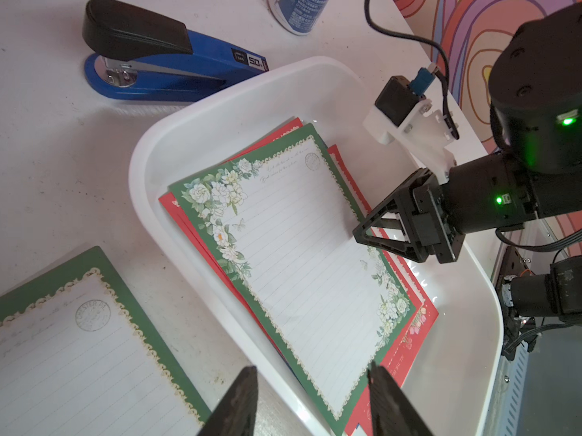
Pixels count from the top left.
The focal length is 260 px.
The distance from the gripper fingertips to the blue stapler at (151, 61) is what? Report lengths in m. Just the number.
0.243

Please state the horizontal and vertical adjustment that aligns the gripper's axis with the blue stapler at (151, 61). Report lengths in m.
0.126 left; 0.107 up

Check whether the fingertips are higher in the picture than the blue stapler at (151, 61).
no

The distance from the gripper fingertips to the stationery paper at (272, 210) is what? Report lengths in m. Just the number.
0.191

